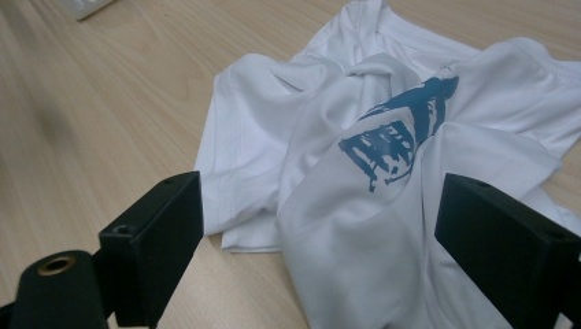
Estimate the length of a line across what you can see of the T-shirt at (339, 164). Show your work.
Real size ~ 18.6 cm
Endpoints: (196, 164), (559, 164)
Size in the image = 559 - 196 = 363 px
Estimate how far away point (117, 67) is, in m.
0.255
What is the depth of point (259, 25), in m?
0.250
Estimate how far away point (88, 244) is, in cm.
17.8
